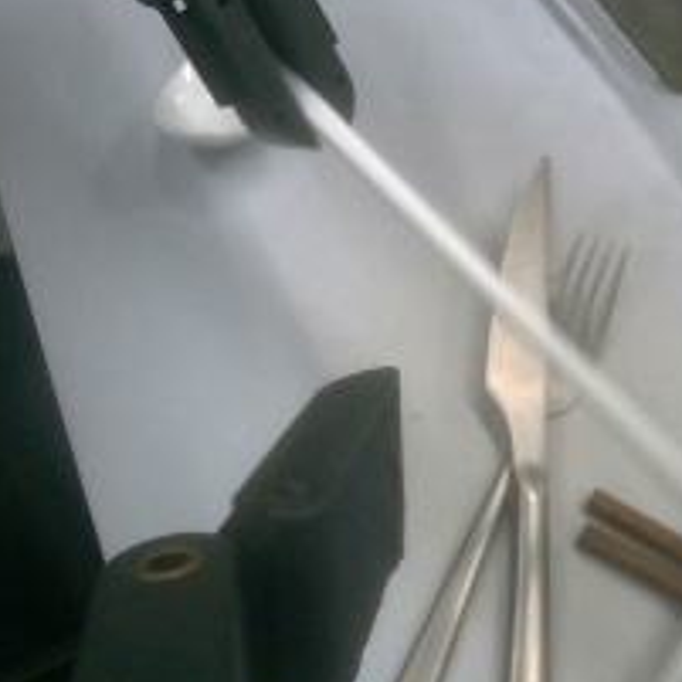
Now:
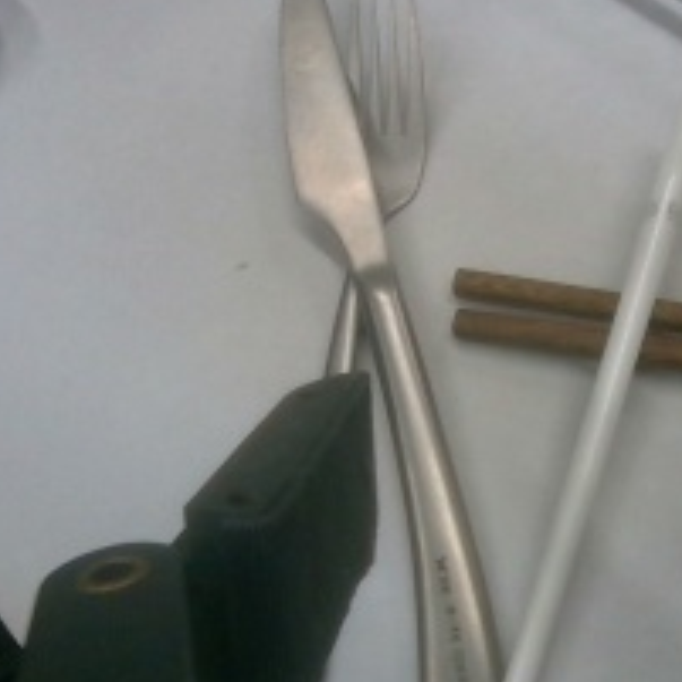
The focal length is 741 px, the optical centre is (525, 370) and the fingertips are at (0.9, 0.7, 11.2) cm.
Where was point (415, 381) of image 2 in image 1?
[539, 574]
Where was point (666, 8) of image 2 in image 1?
out of view
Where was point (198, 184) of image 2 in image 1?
[398, 332]
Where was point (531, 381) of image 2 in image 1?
[629, 606]
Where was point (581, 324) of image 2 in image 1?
out of view
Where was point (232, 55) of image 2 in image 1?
[453, 230]
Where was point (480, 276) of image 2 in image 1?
[611, 502]
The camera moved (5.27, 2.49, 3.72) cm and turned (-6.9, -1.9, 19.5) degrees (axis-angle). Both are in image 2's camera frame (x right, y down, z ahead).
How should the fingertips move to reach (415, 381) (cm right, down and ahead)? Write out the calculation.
Same point in image 1: (539, 574)
Lens distortion: small
Corrected for the turn = (539, 574) rotated by (6.9, 1.9, -19.5) degrees = (614, 463)
Shift in x = 614 − 415 = 199 px
Pixels from centre = 614 − 525 = 89 px
Depth = (focal length × move right − pixels from centre × move ahead) / shift = (741 × 5.27 − 89 × 3.72) / 199 = (3905.07 − 331.08) / 199 = 3573.99 / 199 = 18.0 cm
Right of the camera = (x − centre x) × depth / focal length = (415 − 525) × 18.0 / 741 = -2.7 cm
Down from the camera = (y − centre y) × depth / focal length = (381 − 370) × 18.0 / 741 = 0.3 cm
From the fingertips = (right, down, depth) − fingertips = (-2.7, 0.3, 18.0) − (0.9, 0.7, 11.2) = (-3.6, -0.4, 6.8) cm
Between the fingers? no
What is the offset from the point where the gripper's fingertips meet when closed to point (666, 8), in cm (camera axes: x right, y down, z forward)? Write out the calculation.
Same point in image 1: out of view, so can't triangulate
Estimated depth ≈ 22.6 cm
Right of the camera = (x − centre x) × depth / focal length = (666 − 525) × 22.6 / 741 = 4.3 cm
Down from the camera = (y − centre y) × depth / focal length = (8 − 370) × 22.6 / 741 = -11.0 cm
From the fingertips = (right, down, depth) − fingertips = (4.3, -11.0, 22.6) − (0.9, 0.7, 11.2) = (3.4, -11.7, 11.4) cm
Between the fingers? no
